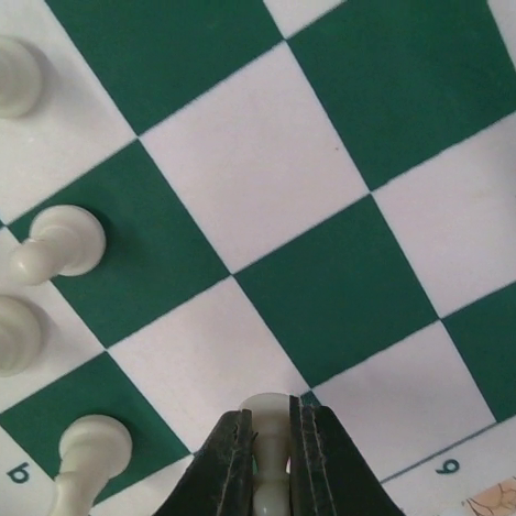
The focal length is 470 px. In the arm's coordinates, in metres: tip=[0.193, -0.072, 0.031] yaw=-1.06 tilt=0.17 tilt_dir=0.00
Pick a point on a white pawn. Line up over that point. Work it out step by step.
White pawn: at (273, 446)
Where the gripper would land: (279, 436)
Offset right in the picture ~ -0.002 m
Offset up in the picture ~ 0.001 m
Picture right, in the arm's axes = (cos(yaw), sin(yaw)) = (cos(-1.06), sin(-1.06)) = (0.489, -0.872)
Picture up, in the arm's axes = (-sin(yaw), cos(yaw)) = (0.872, 0.489)
Move = offset right * picture right + offset up * picture up = -0.002 * (0.489, -0.872) + 0.001 * (0.872, 0.489) = (0.000, 0.002) m
Goal = tip + move = (0.193, -0.072) + (0.000, 0.002) = (0.193, -0.070) m
Distance to move = sqrt(0.000**2 + 0.002**2) = 0.002 m
Lined up before moving (within 0.02 m)? 0.002 < 0.02, so yes
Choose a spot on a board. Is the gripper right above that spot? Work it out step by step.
Board: at (329, 274)
Where the gripper would land: (279, 436)
Offset right in the picture ~ 0.014 m
Offset up in the picture ~ 0.025 m
Picture right, in the arm's axes = (cos(yaw), sin(yaw)) = (cos(-1.06), sin(-1.06)) = (0.489, -0.872)
Picture up, in the arm's axes = (-sin(yaw), cos(yaw)) = (0.872, 0.489)
Move = offset right * picture right + offset up * picture up = 0.014 * (0.489, -0.872) + 0.025 * (0.872, 0.489) = (0.029, 0.000) m
Goal = tip + move = (0.193, -0.072) + (0.029, 0.000) = (0.222, -0.072) m
Distance to move = sqrt(0.029**2 + 0.000**2) = 0.029 m
Lined up (within 0.02 m)? 0.029 >= 0.02, so no
